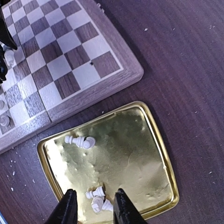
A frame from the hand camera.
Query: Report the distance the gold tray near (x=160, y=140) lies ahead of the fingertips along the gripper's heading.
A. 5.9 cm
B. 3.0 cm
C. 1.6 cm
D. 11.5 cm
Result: D.
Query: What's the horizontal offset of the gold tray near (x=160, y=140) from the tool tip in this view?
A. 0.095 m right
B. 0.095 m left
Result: A.
